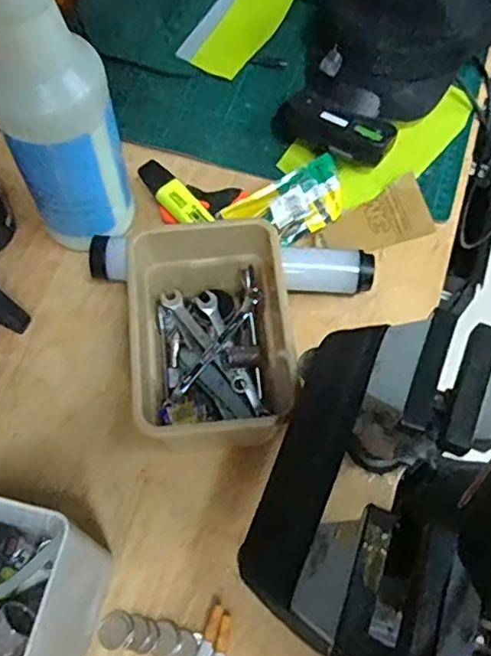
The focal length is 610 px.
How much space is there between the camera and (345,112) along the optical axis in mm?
599

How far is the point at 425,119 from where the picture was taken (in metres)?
0.61

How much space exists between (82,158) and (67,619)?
0.33m

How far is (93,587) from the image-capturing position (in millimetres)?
411

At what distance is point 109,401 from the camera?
0.50m

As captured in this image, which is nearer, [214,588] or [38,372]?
[214,588]

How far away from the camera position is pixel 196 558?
0.45 metres

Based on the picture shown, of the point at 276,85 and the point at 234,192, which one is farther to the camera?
the point at 276,85

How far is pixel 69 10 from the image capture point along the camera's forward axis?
692mm

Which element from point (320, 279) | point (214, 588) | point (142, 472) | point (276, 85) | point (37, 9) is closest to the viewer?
point (37, 9)

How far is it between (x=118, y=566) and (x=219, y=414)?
13.6 centimetres

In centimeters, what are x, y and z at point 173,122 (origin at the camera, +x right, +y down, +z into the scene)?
(-7.4, -20.7, 63.6)

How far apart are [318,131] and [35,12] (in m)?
0.28

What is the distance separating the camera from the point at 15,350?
0.52 m

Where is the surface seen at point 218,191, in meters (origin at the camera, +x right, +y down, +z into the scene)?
(-0.026, -0.127, 0.586)

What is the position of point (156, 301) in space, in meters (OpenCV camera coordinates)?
(-0.075, -0.021, 0.509)

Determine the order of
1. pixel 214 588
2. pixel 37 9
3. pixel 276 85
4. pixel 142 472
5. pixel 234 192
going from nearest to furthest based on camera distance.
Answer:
1. pixel 37 9
2. pixel 214 588
3. pixel 142 472
4. pixel 234 192
5. pixel 276 85

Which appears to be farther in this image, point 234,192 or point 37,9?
point 234,192

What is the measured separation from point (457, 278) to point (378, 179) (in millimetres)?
640

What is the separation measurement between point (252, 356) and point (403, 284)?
0.546 ft

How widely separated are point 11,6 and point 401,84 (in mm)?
363

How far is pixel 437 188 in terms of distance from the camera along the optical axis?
59.9cm

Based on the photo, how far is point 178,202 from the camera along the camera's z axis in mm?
561
